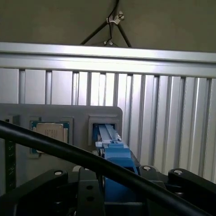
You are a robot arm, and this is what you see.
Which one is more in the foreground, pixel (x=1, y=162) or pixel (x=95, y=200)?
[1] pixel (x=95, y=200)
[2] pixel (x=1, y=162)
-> 1
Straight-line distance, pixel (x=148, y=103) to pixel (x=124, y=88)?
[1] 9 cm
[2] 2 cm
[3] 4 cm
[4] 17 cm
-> 3
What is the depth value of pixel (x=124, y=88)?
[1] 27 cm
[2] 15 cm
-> 1
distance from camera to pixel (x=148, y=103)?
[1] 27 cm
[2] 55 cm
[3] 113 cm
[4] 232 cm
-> 1
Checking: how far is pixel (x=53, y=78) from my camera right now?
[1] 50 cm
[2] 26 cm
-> 2
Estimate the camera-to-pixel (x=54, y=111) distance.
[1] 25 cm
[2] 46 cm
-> 1
